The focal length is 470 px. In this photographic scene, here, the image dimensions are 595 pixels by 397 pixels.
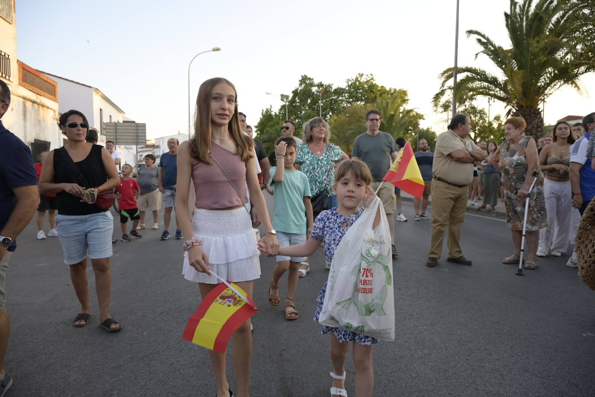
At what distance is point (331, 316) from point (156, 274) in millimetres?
4346

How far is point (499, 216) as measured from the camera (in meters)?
12.7

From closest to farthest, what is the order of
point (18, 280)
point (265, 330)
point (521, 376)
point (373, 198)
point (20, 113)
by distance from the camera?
point (373, 198) → point (521, 376) → point (265, 330) → point (18, 280) → point (20, 113)

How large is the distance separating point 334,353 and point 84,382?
1776 mm

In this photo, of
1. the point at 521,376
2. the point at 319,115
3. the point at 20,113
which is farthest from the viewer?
the point at 319,115

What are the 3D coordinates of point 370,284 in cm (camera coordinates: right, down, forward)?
(39, 46, 251)

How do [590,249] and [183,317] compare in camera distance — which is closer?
[590,249]

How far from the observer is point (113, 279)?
6102 mm

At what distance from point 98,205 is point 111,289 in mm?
1831

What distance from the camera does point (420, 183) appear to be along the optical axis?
11.1 feet

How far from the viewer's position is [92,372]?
337 centimetres

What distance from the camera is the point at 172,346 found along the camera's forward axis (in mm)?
3852

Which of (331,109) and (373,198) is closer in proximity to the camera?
(373,198)

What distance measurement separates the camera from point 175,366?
11.3ft

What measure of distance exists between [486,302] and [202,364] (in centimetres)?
306

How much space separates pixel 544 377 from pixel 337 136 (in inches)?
1866

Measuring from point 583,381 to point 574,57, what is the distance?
15.6 m

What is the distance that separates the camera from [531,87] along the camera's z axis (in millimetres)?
17859

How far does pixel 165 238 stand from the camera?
923 cm

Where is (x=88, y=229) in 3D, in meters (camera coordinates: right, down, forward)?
(-1.86, 0.28, 4.16)

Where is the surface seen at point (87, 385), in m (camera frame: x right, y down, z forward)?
(-1.43, 1.27, 3.17)

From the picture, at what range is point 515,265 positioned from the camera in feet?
21.6

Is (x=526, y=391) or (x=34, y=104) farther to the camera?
(x=34, y=104)
